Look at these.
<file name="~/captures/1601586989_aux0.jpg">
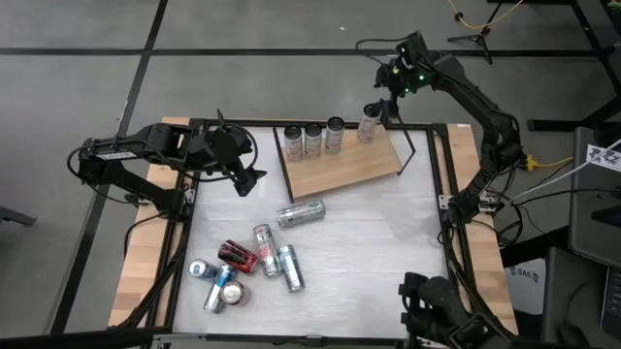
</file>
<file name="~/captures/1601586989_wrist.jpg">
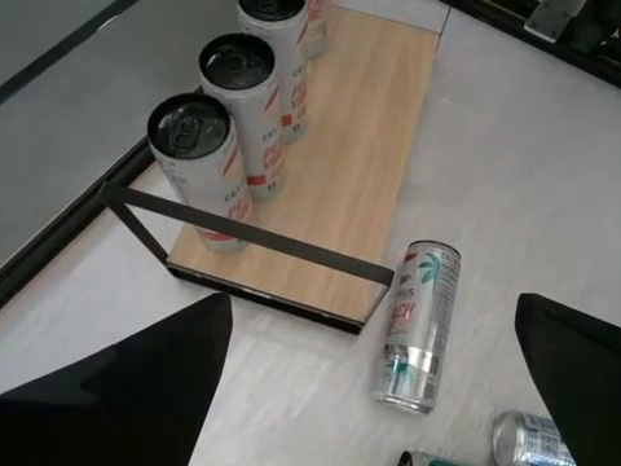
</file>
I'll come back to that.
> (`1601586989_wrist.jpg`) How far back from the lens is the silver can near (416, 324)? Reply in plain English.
The distance between the camera and the silver can near (416, 324) comes out to 372 millimetres.
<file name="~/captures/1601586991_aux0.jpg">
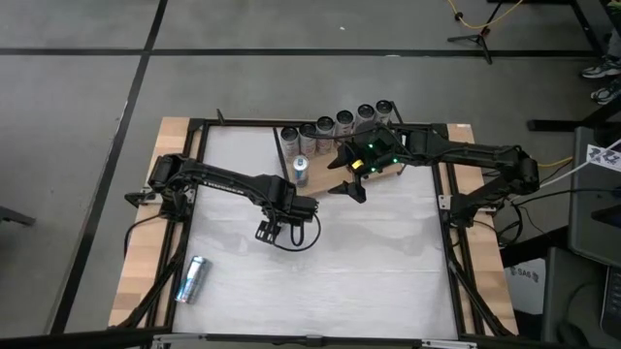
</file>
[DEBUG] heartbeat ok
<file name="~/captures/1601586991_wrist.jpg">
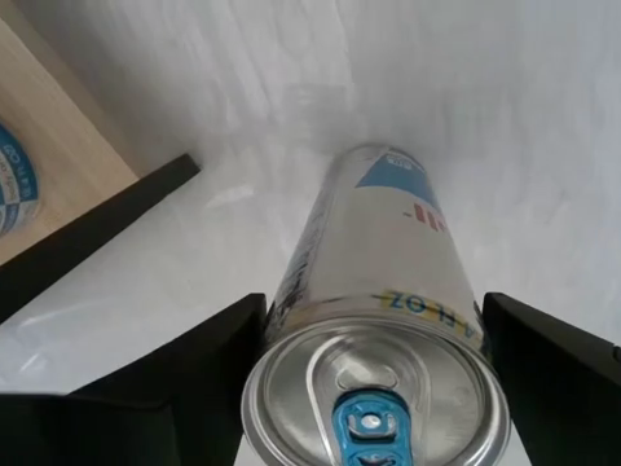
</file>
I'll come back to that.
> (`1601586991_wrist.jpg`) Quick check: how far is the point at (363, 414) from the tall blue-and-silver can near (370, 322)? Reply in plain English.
The point at (363, 414) and the tall blue-and-silver can near (370, 322) sit about 18 millimetres from each other.
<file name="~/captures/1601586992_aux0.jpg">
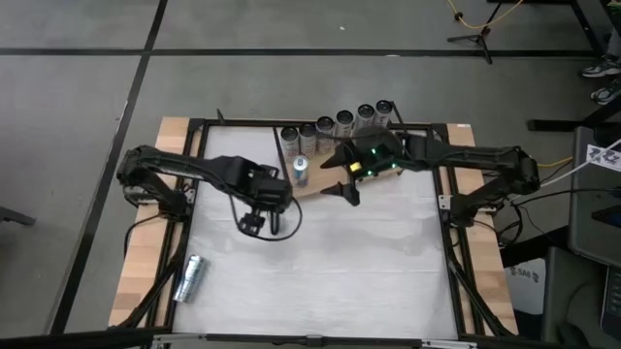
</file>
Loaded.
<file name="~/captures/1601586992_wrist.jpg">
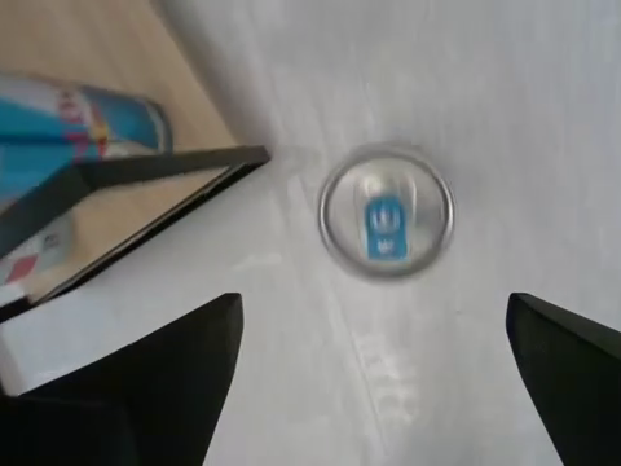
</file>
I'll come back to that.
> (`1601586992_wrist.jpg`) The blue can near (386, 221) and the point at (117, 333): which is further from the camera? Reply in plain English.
From the camera's viewpoint, the farther of the blue can near (386, 221) and the point at (117, 333) is the point at (117, 333).
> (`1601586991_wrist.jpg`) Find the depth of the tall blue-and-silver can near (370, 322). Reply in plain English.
Relative to the camera, the tall blue-and-silver can near (370, 322) sits at a depth of 74 millimetres.
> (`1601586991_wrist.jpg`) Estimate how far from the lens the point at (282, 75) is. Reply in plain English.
In camera coordinates, the point at (282, 75) has a depth of 185 millimetres.
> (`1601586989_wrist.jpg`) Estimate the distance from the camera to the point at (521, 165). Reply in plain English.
Measured from the camera, the point at (521, 165) is 517 millimetres away.
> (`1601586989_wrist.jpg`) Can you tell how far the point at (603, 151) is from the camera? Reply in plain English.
The estimated depth of the point at (603, 151) from the camera is 529 millimetres.
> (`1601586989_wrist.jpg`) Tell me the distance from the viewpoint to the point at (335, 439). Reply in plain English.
The distance between the lens and the point at (335, 439) is 383 millimetres.
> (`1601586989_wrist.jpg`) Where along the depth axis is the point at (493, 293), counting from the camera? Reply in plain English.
By my estimate, the point at (493, 293) is 445 millimetres from the camera.
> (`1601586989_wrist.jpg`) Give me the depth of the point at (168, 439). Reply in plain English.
Along the camera's viewing axis, the point at (168, 439) is 77 millimetres out.
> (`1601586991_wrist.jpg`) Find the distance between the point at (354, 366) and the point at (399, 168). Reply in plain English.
A string stretched from the point at (354, 366) to the point at (399, 168) would measure 96 millimetres.
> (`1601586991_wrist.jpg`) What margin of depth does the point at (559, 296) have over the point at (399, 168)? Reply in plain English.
The difference in camera distance, the point at (559, 296) minus the point at (399, 168), is 50 millimetres.
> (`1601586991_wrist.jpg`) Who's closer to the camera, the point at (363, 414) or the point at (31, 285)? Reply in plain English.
In the comparison between the point at (363, 414) and the point at (31, 285), the closer to the camera is the point at (363, 414).
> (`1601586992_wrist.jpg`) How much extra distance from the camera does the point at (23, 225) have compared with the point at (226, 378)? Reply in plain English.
Along the depth axis, the point at (23, 225) lies beyond the point at (226, 378) by 35 millimetres.
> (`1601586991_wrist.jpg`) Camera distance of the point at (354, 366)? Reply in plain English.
Measured from the camera, the point at (354, 366) is 78 millimetres away.
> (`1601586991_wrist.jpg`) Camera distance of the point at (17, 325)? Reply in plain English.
The point at (17, 325) lies at roughly 270 millimetres from the camera.
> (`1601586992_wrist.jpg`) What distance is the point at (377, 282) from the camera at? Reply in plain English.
The point at (377, 282) lies at roughly 296 millimetres from the camera.
